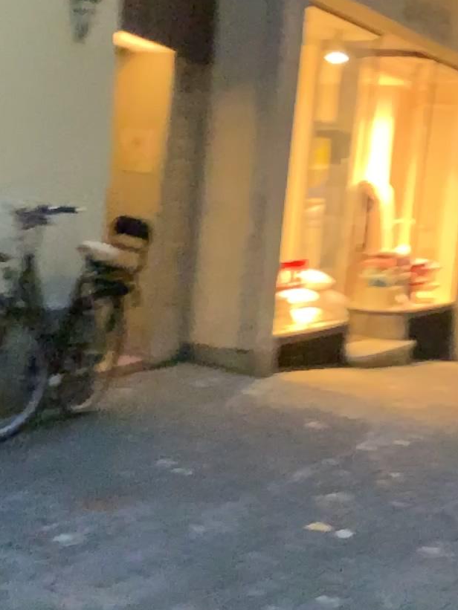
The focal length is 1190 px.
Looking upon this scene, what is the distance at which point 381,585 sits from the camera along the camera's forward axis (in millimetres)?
4030

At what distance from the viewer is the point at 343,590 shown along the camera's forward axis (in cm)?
394

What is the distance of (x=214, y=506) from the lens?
482 cm

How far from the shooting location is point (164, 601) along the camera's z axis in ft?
12.0

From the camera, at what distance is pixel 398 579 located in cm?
411
